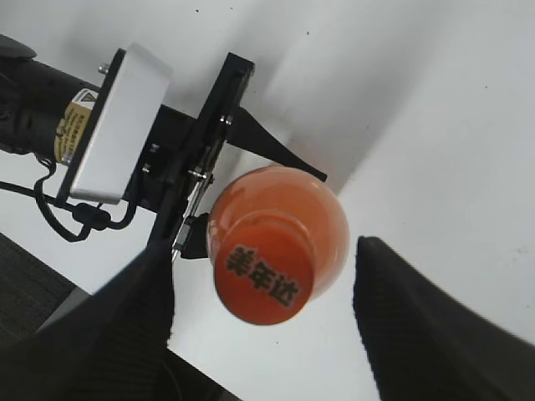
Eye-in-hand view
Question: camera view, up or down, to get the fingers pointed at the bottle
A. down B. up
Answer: B

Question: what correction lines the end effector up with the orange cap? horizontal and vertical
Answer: 0.0 cm left, 1.0 cm up

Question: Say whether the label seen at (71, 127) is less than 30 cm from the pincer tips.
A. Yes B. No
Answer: A

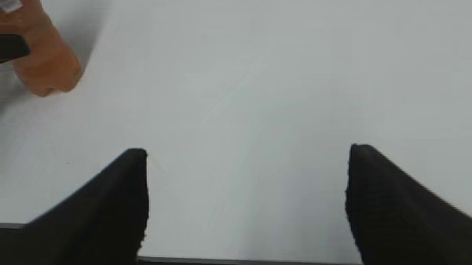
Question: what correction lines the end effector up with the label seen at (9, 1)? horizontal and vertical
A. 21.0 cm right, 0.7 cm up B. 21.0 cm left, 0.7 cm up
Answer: B

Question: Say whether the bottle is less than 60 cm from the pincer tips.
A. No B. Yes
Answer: B

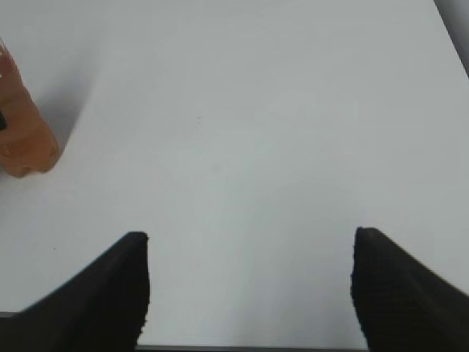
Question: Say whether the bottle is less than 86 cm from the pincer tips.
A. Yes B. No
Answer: A

